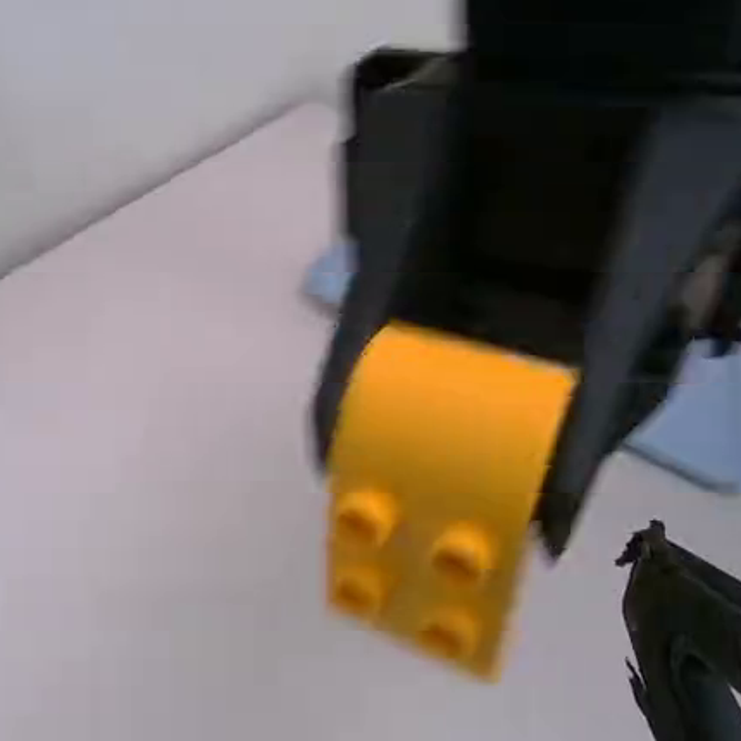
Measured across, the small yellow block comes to 3 cm.
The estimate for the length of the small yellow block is 5 cm.
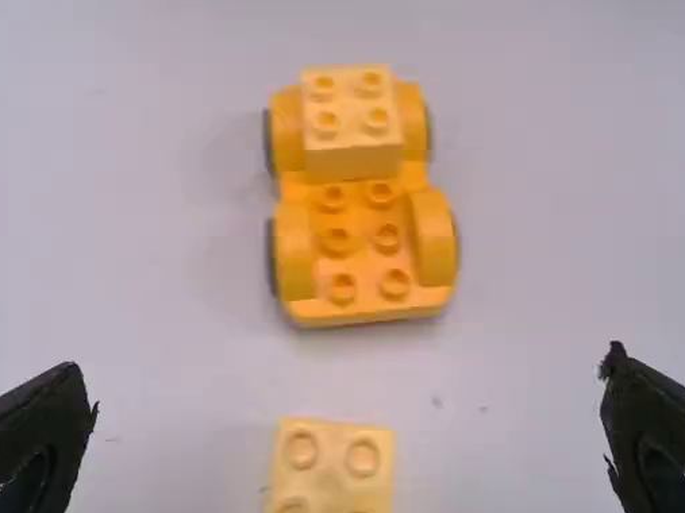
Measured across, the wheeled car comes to 5 cm.
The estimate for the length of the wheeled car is 9 cm.
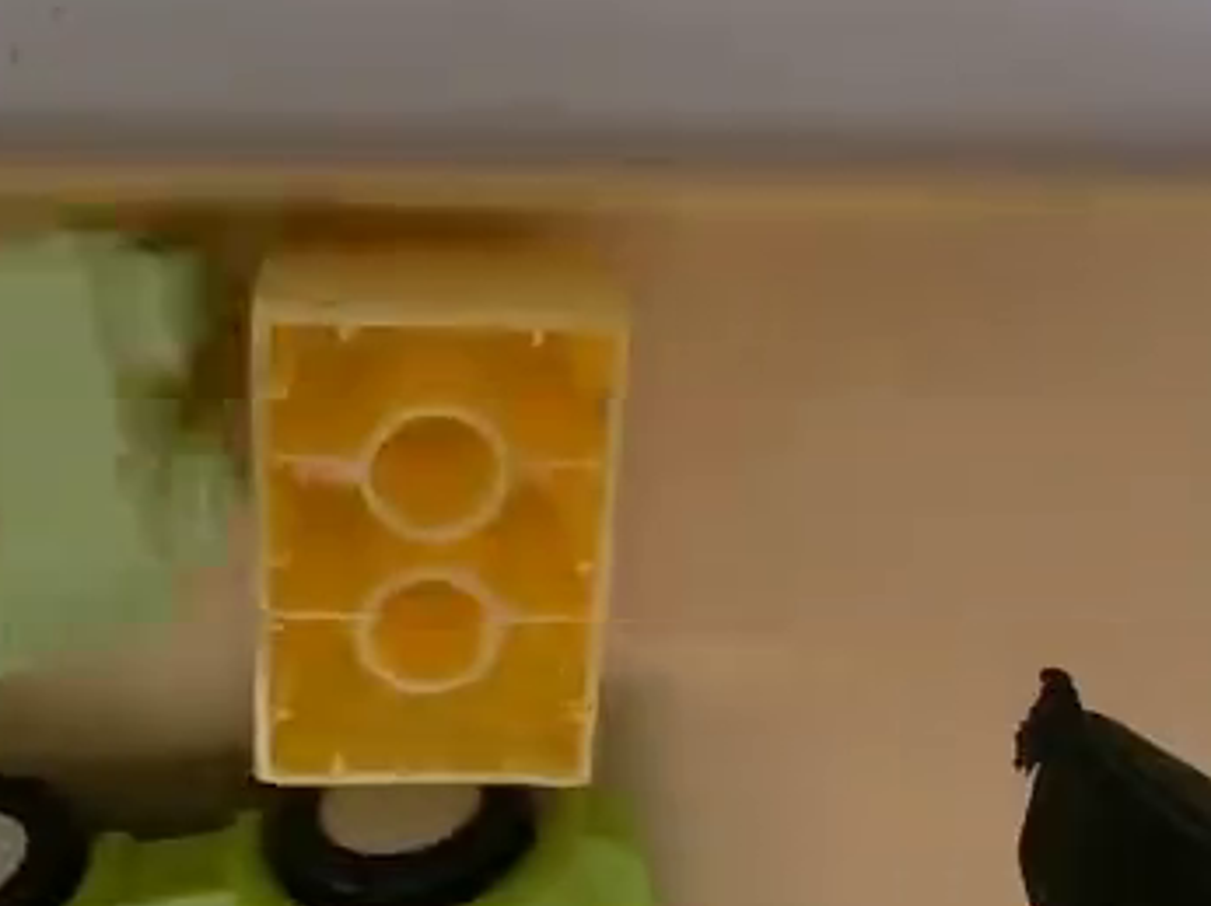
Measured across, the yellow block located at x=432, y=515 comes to 3 cm.
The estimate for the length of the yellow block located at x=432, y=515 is 5 cm.
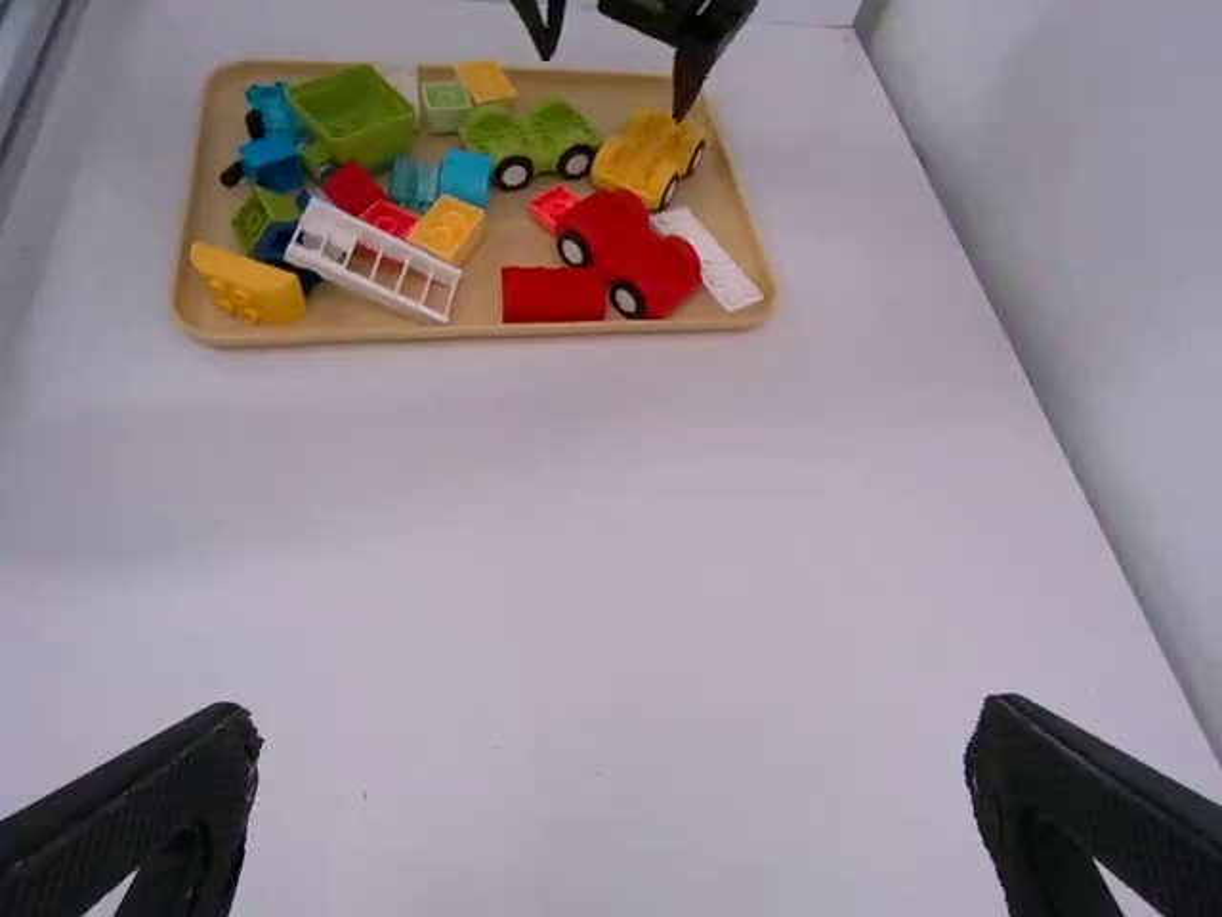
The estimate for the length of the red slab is 6 cm.
